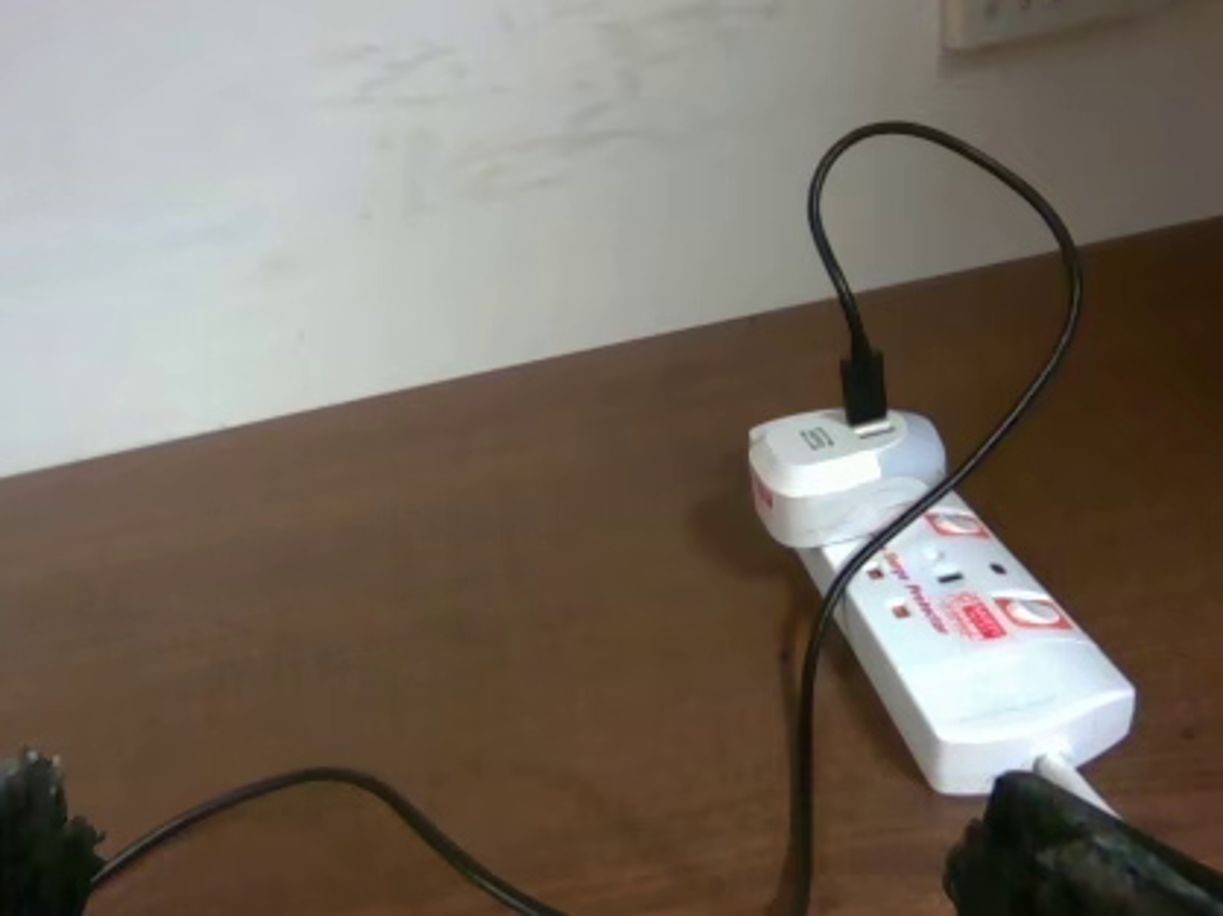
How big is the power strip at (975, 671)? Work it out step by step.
Actual span: about 9.2 cm
Endpoints: (878, 557), (1057, 766)
Apparent span = sqrt((1057 - 878)^2 + (766 - 557)^2) = 275 px
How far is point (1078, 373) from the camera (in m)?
0.490
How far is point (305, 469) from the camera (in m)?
0.555
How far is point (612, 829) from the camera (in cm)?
29.9
